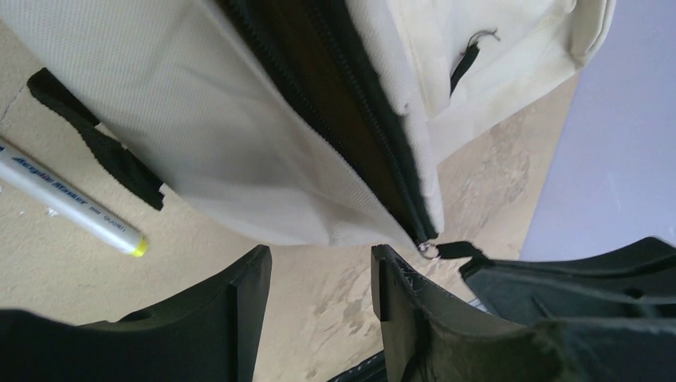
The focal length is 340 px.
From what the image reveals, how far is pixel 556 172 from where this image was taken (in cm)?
55.3

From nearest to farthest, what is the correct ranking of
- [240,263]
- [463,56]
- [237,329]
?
[237,329] → [240,263] → [463,56]

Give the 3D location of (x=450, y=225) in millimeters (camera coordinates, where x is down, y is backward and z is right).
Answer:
(38, -417, 131)

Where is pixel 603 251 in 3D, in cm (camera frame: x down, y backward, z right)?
(8.7, -52.1, 40.1)

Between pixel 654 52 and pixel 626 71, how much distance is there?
33 mm

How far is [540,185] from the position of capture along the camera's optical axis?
559 mm

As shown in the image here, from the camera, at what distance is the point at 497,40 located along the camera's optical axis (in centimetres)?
27.1

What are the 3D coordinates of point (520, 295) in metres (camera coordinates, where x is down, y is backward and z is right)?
(0.055, -0.183, 0.096)

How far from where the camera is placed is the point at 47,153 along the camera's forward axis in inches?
6.16

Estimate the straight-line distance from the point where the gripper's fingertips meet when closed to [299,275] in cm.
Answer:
14.6

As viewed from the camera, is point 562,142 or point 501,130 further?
point 562,142

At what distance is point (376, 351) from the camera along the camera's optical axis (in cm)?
41.1

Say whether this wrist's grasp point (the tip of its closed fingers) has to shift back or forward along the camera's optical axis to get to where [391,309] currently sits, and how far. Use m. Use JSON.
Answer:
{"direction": "back", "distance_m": 0.043}

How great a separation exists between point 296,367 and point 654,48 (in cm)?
59.4

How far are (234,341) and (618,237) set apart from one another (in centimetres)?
60.4

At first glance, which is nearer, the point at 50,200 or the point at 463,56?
the point at 50,200

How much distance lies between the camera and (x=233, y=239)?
23.3 cm

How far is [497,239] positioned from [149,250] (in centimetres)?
47.9

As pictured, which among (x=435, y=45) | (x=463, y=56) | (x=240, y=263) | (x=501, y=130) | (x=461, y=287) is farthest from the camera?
(x=461, y=287)

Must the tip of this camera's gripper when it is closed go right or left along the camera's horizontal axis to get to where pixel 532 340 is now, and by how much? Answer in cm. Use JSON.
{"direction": "right", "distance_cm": 2.8}

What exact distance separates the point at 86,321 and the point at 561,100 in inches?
23.40

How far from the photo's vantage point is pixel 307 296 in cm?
30.0

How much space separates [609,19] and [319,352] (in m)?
0.39

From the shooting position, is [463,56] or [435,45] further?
[463,56]

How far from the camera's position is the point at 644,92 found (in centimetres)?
46.2

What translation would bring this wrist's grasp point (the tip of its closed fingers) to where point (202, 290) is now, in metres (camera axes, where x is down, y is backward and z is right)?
(0.001, 0.056, -0.031)

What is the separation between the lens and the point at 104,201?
0.18m
